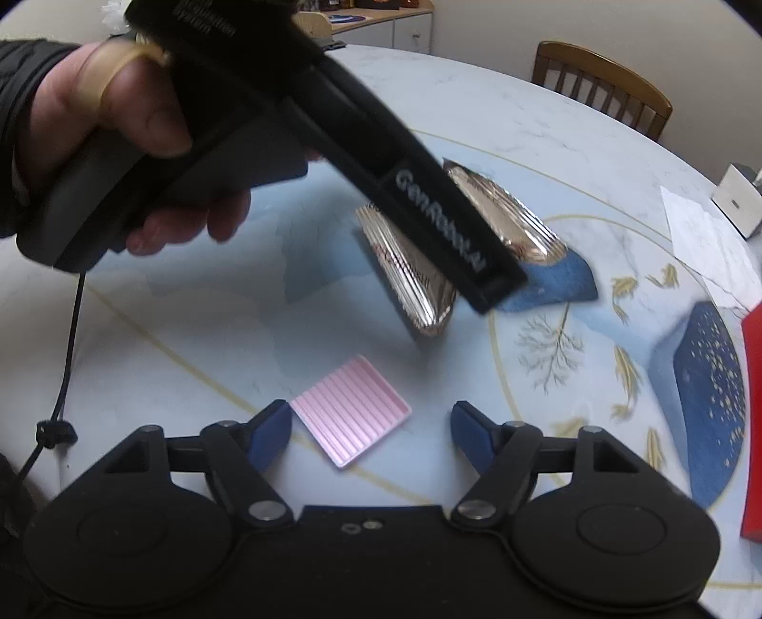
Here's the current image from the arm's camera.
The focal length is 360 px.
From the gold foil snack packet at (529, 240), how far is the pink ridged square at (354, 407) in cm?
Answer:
About 12.9 centimetres apart.
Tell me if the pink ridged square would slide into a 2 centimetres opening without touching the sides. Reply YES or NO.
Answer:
NO
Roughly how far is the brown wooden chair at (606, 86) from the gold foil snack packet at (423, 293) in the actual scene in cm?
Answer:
Close to 113.3 centimetres.
